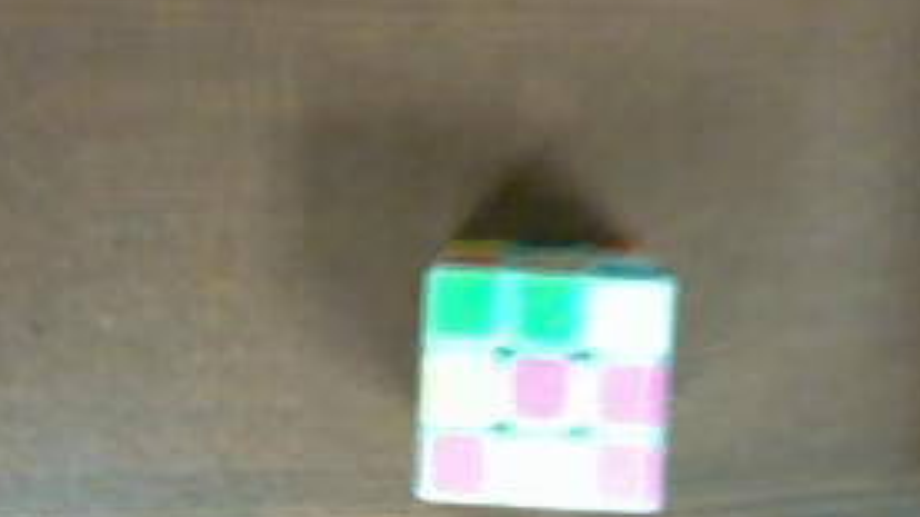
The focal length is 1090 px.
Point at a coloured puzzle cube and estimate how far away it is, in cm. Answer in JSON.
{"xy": [541, 315], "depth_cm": 24.9}
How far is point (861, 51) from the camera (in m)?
0.30
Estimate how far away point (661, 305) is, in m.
0.25
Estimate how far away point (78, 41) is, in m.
0.30
